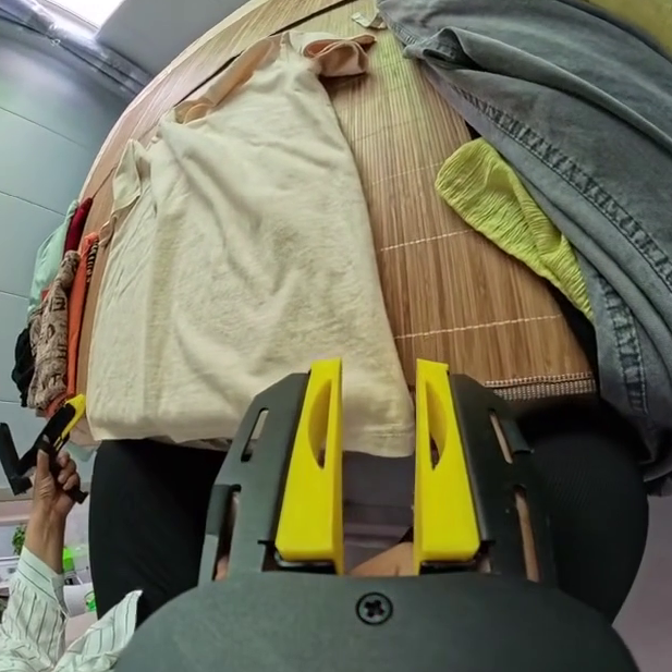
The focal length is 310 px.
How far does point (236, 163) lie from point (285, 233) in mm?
179

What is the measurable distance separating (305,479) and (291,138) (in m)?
0.361

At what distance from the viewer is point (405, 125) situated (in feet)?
0.805

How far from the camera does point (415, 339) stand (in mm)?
193

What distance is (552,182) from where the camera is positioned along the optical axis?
0.139 m

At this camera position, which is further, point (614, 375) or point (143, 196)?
point (143, 196)

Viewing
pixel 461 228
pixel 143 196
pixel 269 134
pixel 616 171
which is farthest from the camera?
pixel 143 196

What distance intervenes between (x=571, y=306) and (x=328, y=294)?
0.163 m

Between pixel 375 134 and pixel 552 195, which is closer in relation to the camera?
pixel 552 195

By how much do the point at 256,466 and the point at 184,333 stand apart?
282 mm

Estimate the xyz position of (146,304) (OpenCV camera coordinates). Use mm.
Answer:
(-263, -50, 386)

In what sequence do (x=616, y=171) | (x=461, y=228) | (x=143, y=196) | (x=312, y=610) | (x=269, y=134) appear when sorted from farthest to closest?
1. (x=143, y=196)
2. (x=269, y=134)
3. (x=461, y=228)
4. (x=616, y=171)
5. (x=312, y=610)

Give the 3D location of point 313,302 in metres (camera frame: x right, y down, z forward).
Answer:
(-0.018, -0.026, 0.233)

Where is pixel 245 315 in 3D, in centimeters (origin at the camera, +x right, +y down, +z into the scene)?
(-8.1, -2.0, 27.2)

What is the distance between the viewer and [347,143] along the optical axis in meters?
0.275

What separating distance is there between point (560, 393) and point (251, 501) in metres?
0.163

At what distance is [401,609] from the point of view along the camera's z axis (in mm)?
37

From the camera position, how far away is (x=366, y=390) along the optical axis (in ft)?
0.624

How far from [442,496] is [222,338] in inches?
10.16

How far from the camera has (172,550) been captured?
327mm

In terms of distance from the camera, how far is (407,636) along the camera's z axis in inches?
1.29

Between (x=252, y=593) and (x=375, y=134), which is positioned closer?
(x=252, y=593)

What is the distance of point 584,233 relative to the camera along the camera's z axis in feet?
0.416
